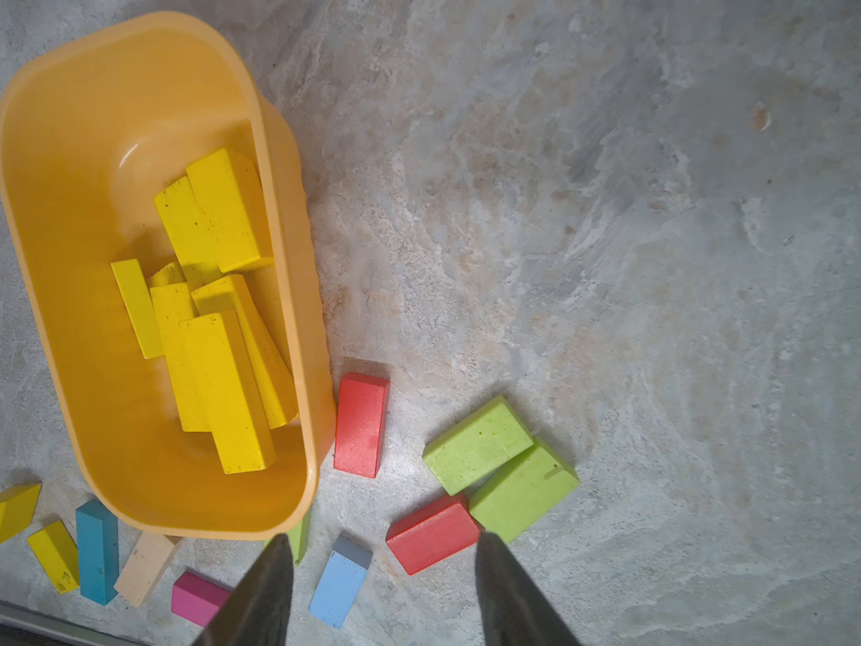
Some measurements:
gripper has to go left to reach the red block @ (440,528)? Return a boolean.
Answer: False
In the photo, does the orange-yellow tub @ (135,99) appear to the left of the hand? Return a boolean.
Answer: True
Tell me the distance from the viewpoint to the red block @ (440,528). Answer in inches.
Answer: 9.2 inches.
What's the distance between the gripper's fingertips and the yellow block @ (214,342) in inches?
Answer: 6.1 inches.
Vertical misalignment, gripper frame, to the orange-yellow tub: how much and which way in inches?
Answer: Up 4.3 inches.
Along the gripper's pointing direction, would the orange-yellow tub lie beyond a 11 inches advance? Return a boolean.
Answer: False
